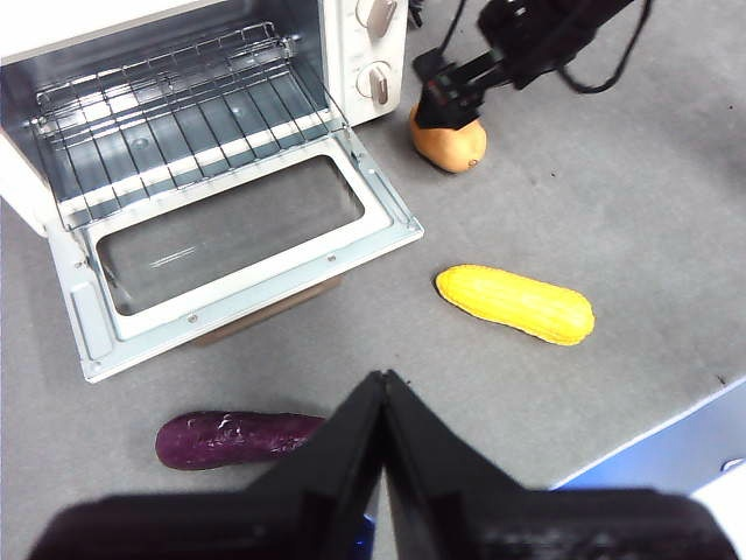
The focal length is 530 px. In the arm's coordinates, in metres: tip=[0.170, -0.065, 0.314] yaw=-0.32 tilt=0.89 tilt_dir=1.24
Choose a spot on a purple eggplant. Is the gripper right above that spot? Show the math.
Purple eggplant: pixel (213, 438)
Spot straight below the gripper: (377, 538)
Error right in the image ≈ -0.119 m
Error up in the image ≈ 0.062 m
Image right, in the arm's axes = (cos(yaw), sin(yaw)) = (cos(-0.32), sin(-0.32)) = (0.949, -0.315)
Image up, in the arm's axes = (-sin(yaw), cos(yaw)) = (0.315, 0.949)
Move = error right × image right + error up × image up = -0.119 × (0.949, -0.315) + 0.062 × (0.315, 0.949) = (-0.093, 0.096) m
Target = tip + move = (0.170, -0.065) + (-0.093, 0.096) = (0.077, 0.031) m
Distance to move = √((-0.093)² + 0.096²) = 0.134 m
Lined up (within 0.02 m)? 0.134 ≥ 0.02, so no
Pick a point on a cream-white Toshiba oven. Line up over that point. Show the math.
Cream-white Toshiba oven: pixel (198, 181)
Spot straight below the gripper: (377, 538)
Error right in the image ≈ -0.170 m
Error up in the image ≈ 0.300 m
Image right, in the arm's axes = (cos(yaw), sin(yaw)) = (cos(-0.32), sin(-0.32)) = (0.949, -0.315)
Image up, in the arm's axes = (-sin(yaw), cos(yaw)) = (0.315, 0.949)
Move = error right × image right + error up × image up = -0.170 × (0.949, -0.315) + 0.300 × (0.315, 0.949) = (-0.067, 0.338) m
Target = tip + move = (0.170, -0.065) + (-0.067, 0.338) = (0.103, 0.273) m
Distance to move = √((-0.067)² + 0.338²) = 0.345 m
Already lined up (within 0.02 m)? 0.345 ≥ 0.02, so no
